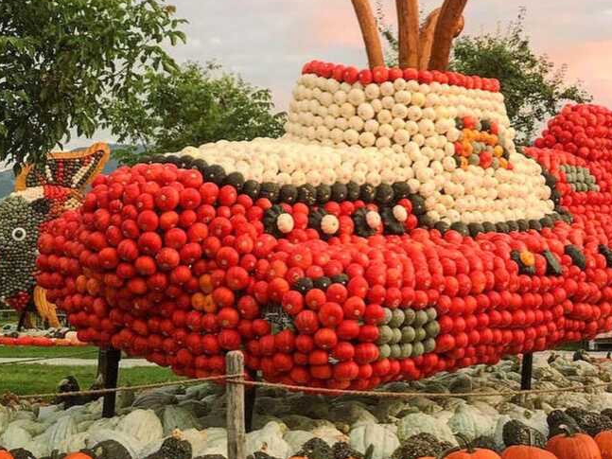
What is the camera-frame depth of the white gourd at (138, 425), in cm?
653.9
